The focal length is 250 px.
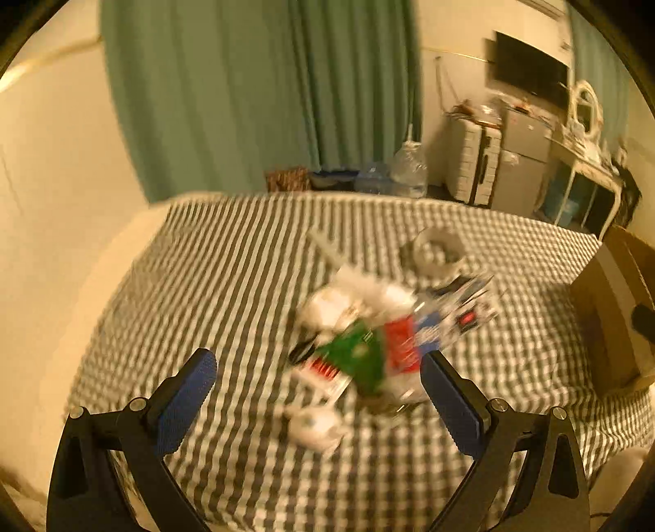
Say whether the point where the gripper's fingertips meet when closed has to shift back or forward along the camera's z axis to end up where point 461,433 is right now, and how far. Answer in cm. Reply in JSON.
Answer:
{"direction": "back", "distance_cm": 6.8}

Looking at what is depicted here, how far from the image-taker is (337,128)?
1.71 metres

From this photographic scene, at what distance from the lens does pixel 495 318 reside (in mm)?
262

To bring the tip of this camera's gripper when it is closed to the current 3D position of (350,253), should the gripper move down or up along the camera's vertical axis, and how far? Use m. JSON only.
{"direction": "up", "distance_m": 0.073}

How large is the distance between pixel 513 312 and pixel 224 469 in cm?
38.7

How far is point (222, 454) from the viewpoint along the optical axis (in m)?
0.19

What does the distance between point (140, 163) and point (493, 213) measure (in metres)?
0.93

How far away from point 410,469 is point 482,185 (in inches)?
66.77

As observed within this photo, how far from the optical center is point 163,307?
1.080ft

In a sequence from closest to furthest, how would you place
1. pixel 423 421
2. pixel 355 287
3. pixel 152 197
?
pixel 423 421, pixel 355 287, pixel 152 197

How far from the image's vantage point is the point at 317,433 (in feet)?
0.51

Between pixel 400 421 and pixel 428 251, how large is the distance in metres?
0.25

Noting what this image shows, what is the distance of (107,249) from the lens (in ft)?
1.39

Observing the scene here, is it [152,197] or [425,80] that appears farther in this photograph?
[425,80]

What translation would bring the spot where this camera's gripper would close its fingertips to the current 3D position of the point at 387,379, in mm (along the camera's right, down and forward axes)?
(60, 51, 70)

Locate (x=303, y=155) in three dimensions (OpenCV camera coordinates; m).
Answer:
(-0.115, -0.970, 1.794)

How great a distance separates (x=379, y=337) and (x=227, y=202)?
16.20 inches

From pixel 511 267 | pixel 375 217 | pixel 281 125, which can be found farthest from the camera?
pixel 281 125

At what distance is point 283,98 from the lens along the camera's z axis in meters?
1.33

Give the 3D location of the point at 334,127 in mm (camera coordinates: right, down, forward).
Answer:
(124, -1186, 1711)

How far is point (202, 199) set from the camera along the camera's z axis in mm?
498

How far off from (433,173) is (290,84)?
4.131ft

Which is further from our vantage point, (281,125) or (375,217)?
(281,125)

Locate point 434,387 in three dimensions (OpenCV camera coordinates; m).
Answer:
(0.046, 0.043, 0.087)

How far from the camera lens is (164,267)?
386mm

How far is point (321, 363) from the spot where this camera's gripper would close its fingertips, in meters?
0.12

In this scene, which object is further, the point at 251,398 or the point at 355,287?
the point at 355,287
